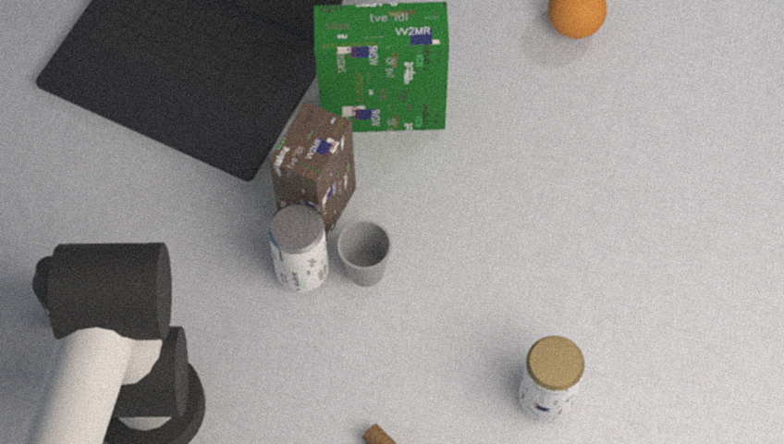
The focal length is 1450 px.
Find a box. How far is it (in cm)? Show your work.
Pixel: (384, 64)
Edge pixels: (316, 69), (448, 65)
Apparent size = √((448 − 316)² + (69 − 65)²) = 132 px
Physical size ≈ 16.0 cm
Distance = focal length × physical size ÷ apparent size = 1450 × 16.0 ÷ 132 = 175.8 cm
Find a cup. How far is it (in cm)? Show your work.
Pixel: (364, 252)
Edge pixels: (354, 222), (380, 279)
Apparent size = √((380 − 354)² + (279 − 222)²) = 63 px
Physical size ≈ 7.7 cm
Distance = focal length × physical size ÷ apparent size = 1450 × 7.7 ÷ 63 = 177.2 cm
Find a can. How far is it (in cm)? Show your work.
Pixel: (299, 247)
Edge pixels: (272, 251), (325, 244)
Apparent size = √((325 − 272)² + (251 − 244)²) = 53 px
Physical size ≈ 6.3 cm
Distance = focal length × physical size ÷ apparent size = 1450 × 6.3 ÷ 53 = 172.4 cm
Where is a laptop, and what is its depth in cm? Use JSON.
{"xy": [191, 72], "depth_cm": 192.1}
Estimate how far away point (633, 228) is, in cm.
182.9
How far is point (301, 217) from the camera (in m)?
1.70
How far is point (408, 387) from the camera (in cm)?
174.1
